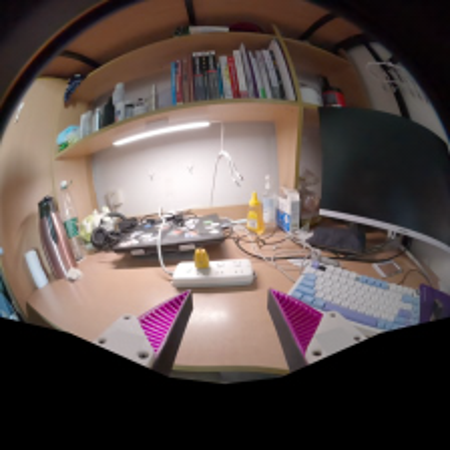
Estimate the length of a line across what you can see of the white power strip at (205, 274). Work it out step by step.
Real span ≈ 17.8 cm
Endpoints: (173, 276), (253, 272)
Span in pixels = √((253 − 173)² + (276 − 272)²) = 80 px
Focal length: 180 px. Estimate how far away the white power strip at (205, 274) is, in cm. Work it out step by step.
Depth = focal length × real span ÷ span in pixels = 180 × 17.8 ÷ 80 = 40.0 cm
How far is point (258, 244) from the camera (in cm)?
55.5
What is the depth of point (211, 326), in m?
0.269
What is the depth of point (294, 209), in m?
0.575
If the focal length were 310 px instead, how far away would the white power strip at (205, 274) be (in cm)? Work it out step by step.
Depth = focal length × real span ÷ span in pixels = 310 × 17.8 ÷ 80 = 69.0 cm
